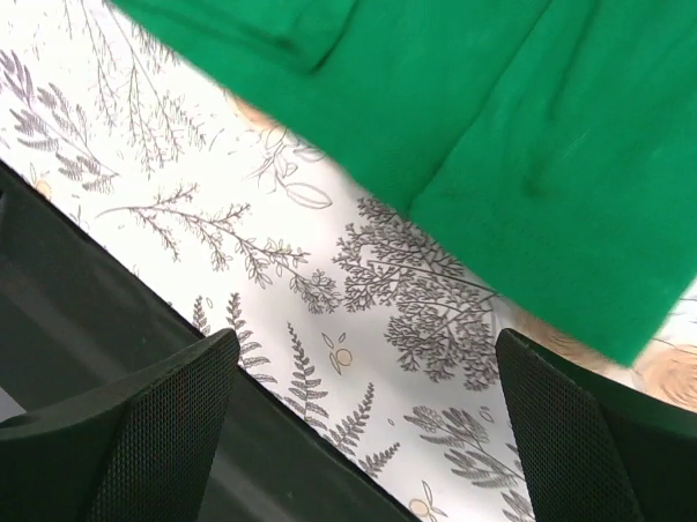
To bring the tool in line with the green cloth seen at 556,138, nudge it right.
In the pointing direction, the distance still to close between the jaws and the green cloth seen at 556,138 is 1.9 inches.
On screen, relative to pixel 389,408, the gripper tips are higher.
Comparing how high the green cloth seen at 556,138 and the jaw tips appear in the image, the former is higher.
